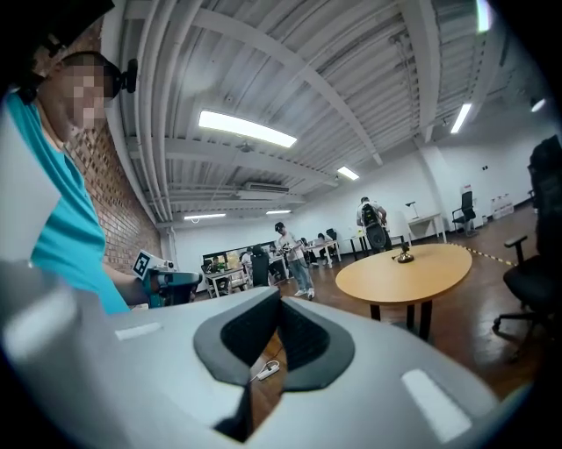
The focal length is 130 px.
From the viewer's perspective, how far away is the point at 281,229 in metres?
2.656
